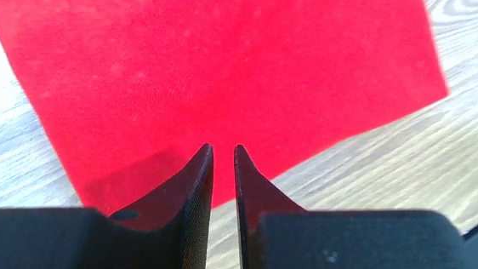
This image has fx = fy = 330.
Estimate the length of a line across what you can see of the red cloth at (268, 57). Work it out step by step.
Real span ≈ 27.1 cm
Opposite edges: (8, 57), (436, 57)
Apparent span = 436 - 8 = 428 px
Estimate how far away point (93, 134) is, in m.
0.170
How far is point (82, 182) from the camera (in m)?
0.170
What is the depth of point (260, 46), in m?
0.197
